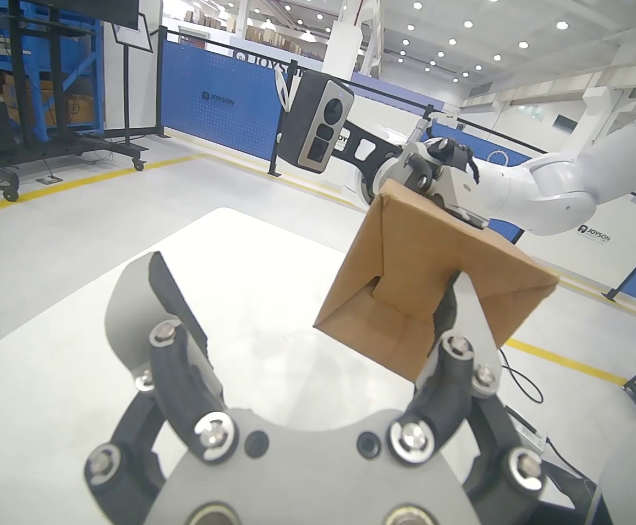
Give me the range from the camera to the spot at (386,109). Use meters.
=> It's roughly 2.600 m from the lens.
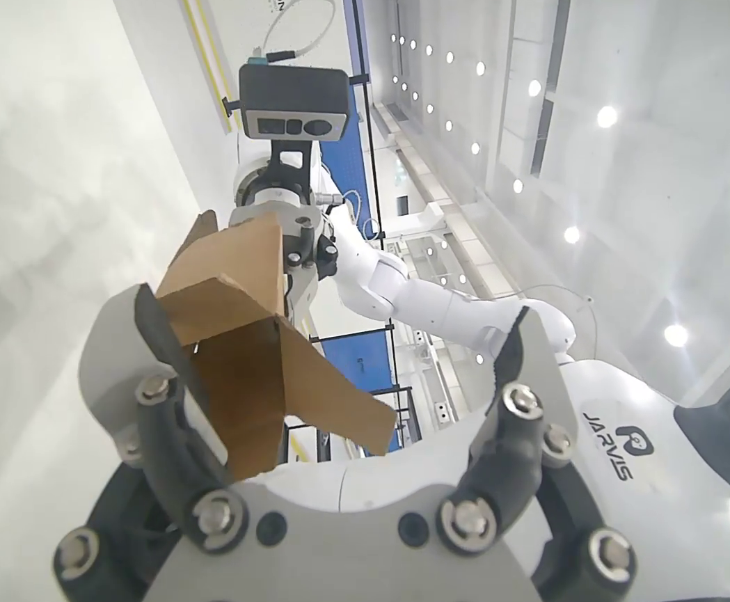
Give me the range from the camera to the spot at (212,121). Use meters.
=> It's roughly 2.279 m from the lens.
